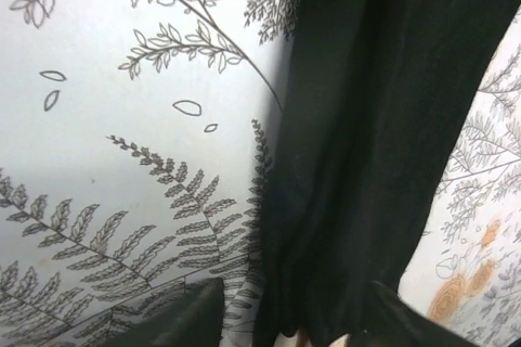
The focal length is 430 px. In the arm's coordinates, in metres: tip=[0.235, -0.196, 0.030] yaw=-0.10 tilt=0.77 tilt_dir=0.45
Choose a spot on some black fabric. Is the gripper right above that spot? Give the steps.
Black fabric: at (430, 30)
Going straight down, the gripper lands at: (292, 289)
Offset right in the picture ≈ 0.052 m
Offset up in the picture ≈ 0.081 m
Picture right, in the arm's axes = (cos(yaw), sin(yaw)) = (cos(-0.10), sin(-0.10)) = (0.995, -0.100)
Picture up, in the arm's axes = (-sin(yaw), cos(yaw)) = (0.100, 0.995)
Move = offset right × picture right + offset up × picture up = 0.052 × (0.995, -0.100) + 0.081 × (0.100, 0.995) = (0.060, 0.075) m
Goal = tip + move = (0.235, -0.196) + (0.060, 0.075) = (0.295, -0.121) m
Distance to move = √(0.060² + 0.075²) = 0.096 m
Lined up (within 0.02 m)? 0.096 ≥ 0.02, so no
